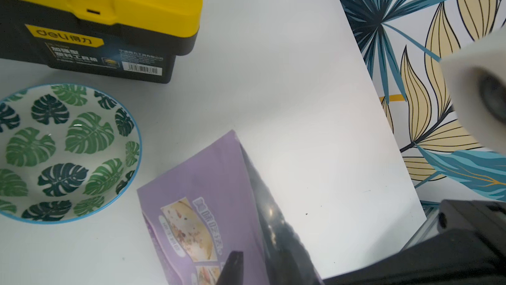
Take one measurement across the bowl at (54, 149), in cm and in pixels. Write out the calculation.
Actual span ≈ 12.1 cm
Edge pixels: (50, 84), (56, 222)
Span in the image = √((56 − 50)² + (222 − 84)²) = 138 px
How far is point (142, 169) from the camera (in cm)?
26.6
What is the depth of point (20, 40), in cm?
19.3
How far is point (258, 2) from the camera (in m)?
0.416
